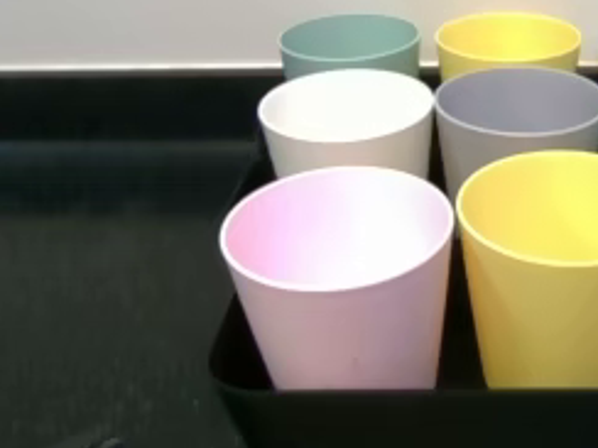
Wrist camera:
Guess how far pixel column 444, row 290 is from the lens.
Answer:
around 26 centimetres
does the camera sit more than 10 centimetres from pixel column 437, row 299
Answer:
yes
Camera distance of pixel column 207, row 52?
Answer:
around 51 centimetres
Please report the distance between the lens and pixel column 390, row 8.
Answer:
around 46 centimetres
Estimate the distance from the camera to pixel column 439, row 392.
Answer:
around 25 centimetres
So how far is pixel column 351, row 268 from pixel column 437, row 299?
Answer:
around 5 centimetres
Between pixel column 351, row 268 and pixel column 42, row 179, which is further from where the shot was taken?
Answer:
pixel column 42, row 179
